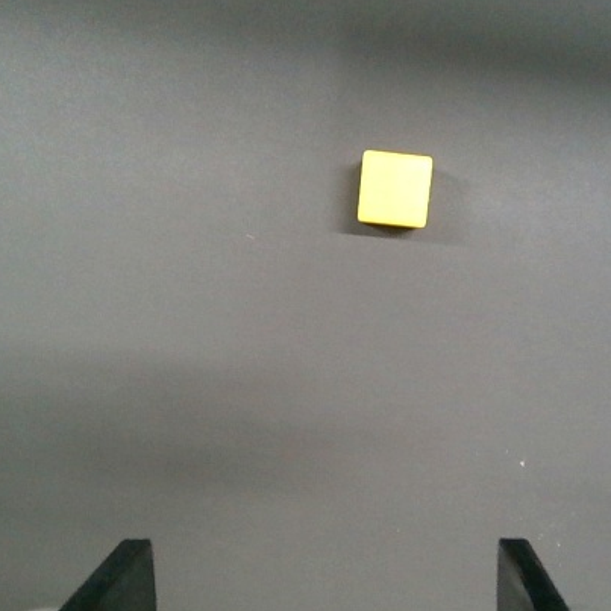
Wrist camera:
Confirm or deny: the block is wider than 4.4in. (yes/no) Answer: no
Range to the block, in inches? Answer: 16.6in
